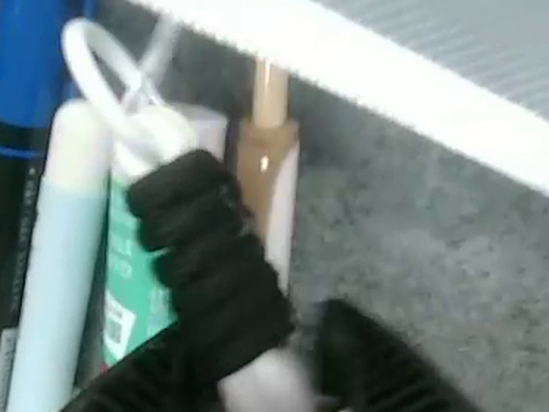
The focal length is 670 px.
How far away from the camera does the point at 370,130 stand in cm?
12.3

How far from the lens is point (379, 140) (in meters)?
0.124

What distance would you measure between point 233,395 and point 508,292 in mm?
60

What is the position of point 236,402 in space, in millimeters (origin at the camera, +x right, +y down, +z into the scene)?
(-6, 32, 108)

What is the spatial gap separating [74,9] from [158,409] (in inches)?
2.56

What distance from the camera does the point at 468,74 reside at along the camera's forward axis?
12.0 centimetres

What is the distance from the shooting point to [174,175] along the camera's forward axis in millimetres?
103

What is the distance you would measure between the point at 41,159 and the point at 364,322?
6.4 cm

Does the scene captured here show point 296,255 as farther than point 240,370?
Yes

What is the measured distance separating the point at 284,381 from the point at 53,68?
0.210ft

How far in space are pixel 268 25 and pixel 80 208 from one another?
45mm

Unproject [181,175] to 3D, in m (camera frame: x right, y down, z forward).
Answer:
(-0.014, -0.005, 0.103)

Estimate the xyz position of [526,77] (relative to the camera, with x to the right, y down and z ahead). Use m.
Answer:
(0.045, -0.023, 0.120)

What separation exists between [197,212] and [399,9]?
0.165 feet

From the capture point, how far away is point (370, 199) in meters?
0.127

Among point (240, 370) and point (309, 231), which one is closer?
point (240, 370)

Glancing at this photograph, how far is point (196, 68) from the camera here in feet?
0.394

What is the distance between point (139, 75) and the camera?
116 mm

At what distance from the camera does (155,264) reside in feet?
0.345

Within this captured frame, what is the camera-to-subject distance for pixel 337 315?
12.5 centimetres
